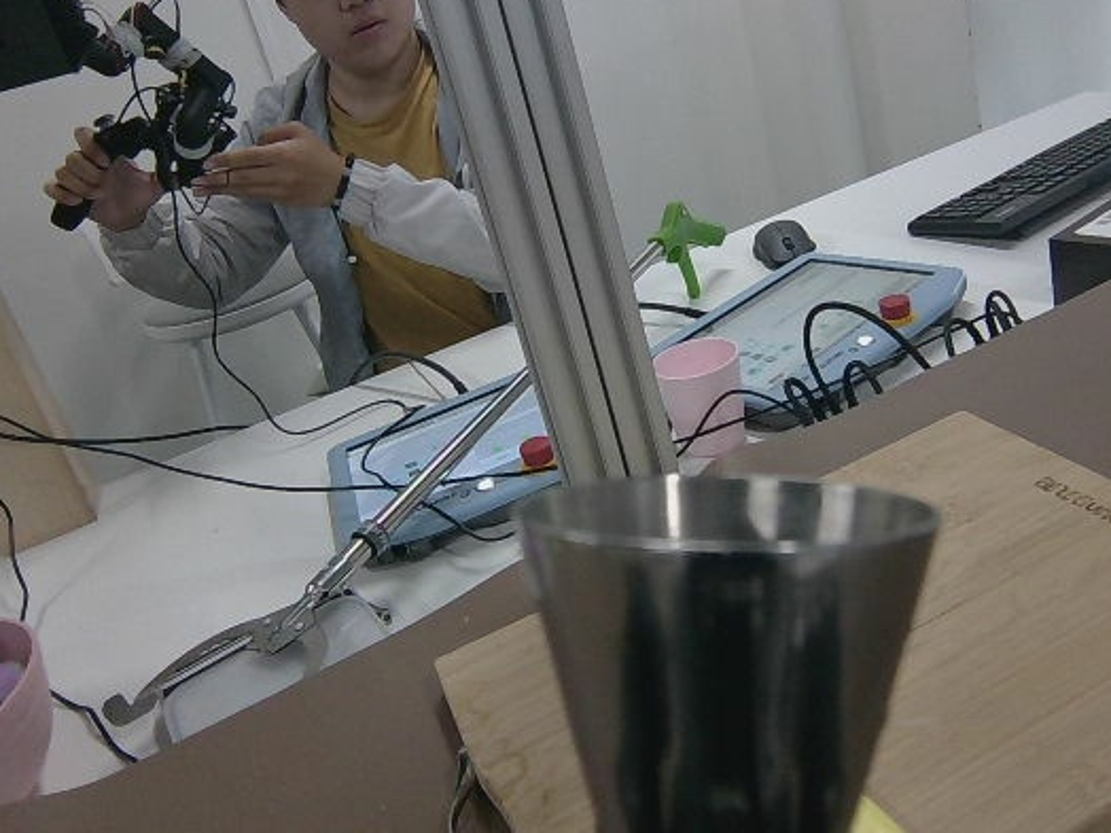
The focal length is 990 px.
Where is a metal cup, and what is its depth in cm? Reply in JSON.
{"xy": [719, 653], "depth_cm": 16.7}
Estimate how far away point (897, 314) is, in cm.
89.8
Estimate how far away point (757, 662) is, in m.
0.17
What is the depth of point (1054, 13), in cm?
227.6
